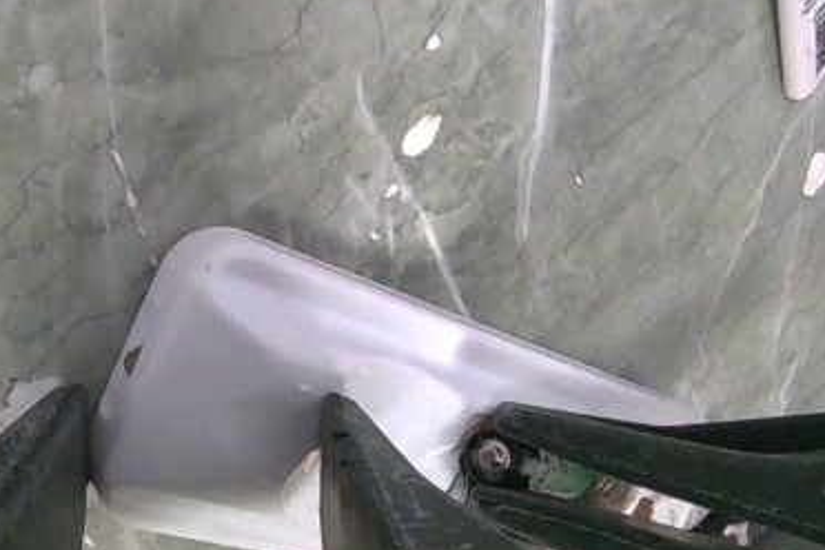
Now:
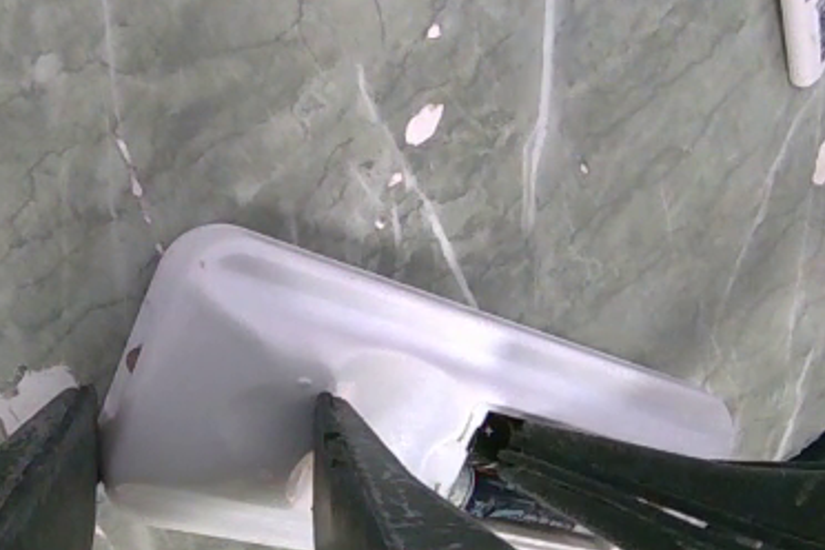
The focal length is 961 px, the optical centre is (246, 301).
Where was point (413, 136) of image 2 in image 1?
[410, 147]
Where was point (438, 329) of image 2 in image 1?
[432, 339]
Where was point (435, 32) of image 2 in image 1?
[435, 43]
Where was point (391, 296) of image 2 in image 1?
[389, 304]
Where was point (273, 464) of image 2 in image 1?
[269, 471]
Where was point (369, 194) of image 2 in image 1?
[364, 205]
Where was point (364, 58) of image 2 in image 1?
[363, 69]
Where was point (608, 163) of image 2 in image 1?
[603, 174]
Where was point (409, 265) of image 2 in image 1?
[403, 276]
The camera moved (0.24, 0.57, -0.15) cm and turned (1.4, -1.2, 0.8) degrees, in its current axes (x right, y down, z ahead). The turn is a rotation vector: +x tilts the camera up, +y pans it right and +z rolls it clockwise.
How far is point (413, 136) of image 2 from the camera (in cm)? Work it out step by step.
In image 1: (410, 147)
Lens distortion: small
Without the rotation = (410, 147) rotated by (-1.4, 1.2, -0.8) degrees = (428, 168)
Disparity in y = 168 - 136 = 32 px
Pixels from centre = 168 - 301 = -133 px
Depth = (focal length · move down - pixels from centre · move ahead) / disparity = (961 · 0.57 - (-133) · (-0.15)) / 32 = (547.77 - 19.95) / 32 = 527.82 / 32 = 16.5 cm
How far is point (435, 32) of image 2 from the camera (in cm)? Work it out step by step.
In image 1: (435, 43)
Lens distortion: small
Without the rotation = (435, 43) rotated by (-1.4, 1.2, -0.8) degrees = (451, 64)
Disparity in y = 64 - 32 = 32 px
Pixels from centre = 64 - 301 = -237 px
Depth = (focal length · move down - pixels from centre · move ahead) / disparity = (961 · 0.57 - (-237) · (-0.15)) / 32 = (547.77 - 35.55) / 32 = 512.22 / 32 = 16.0 cm
